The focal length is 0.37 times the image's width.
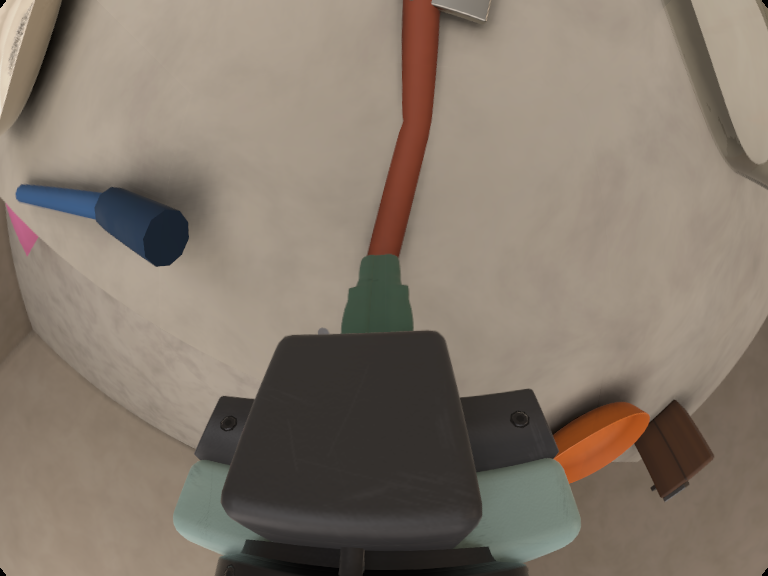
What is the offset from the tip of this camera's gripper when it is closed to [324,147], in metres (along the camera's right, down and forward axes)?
(-0.037, -0.081, 0.002)

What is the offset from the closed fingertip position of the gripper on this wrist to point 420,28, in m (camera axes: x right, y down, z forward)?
(0.024, -0.144, -0.047)

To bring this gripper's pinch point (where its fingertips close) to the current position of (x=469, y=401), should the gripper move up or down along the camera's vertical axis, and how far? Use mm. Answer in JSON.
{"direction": "down", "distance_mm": 38}

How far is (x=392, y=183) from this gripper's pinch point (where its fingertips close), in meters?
0.06

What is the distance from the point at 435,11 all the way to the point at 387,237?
6.24 inches

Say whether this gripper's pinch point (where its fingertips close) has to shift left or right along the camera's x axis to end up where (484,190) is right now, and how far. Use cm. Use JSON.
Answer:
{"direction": "right", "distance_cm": 7.2}

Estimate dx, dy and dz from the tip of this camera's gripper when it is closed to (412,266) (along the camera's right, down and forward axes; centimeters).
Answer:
(2.3, -0.4, 4.6)

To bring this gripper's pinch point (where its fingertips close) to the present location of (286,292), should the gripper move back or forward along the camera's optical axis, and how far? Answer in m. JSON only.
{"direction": "forward", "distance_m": 0.058}

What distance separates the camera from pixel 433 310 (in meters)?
0.23

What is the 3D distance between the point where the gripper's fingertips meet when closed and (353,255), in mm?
48

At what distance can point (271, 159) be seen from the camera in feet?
0.57

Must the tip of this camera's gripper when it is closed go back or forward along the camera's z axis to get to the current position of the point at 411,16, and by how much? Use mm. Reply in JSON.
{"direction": "back", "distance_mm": 51}

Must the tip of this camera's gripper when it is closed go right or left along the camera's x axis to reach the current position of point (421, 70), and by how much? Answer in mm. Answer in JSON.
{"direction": "right", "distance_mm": 25}

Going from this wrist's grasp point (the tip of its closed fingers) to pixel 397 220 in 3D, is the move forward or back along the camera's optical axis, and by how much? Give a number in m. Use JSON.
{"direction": "forward", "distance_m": 0.020}

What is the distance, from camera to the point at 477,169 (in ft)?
0.58

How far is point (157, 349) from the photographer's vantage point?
109.4cm

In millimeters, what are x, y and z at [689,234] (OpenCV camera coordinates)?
(349, -61, 188)

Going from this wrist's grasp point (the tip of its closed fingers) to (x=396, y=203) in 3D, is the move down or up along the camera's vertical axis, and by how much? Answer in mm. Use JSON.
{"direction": "up", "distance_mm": 44}
